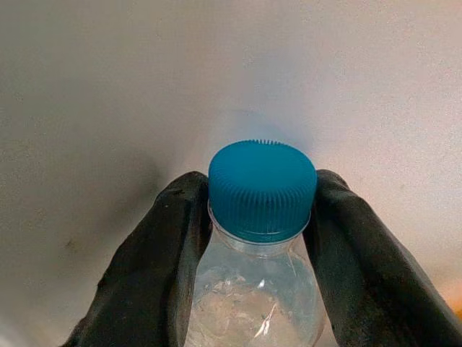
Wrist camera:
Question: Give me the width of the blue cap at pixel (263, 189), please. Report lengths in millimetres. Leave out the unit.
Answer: 30

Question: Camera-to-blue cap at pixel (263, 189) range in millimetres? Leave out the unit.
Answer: 75

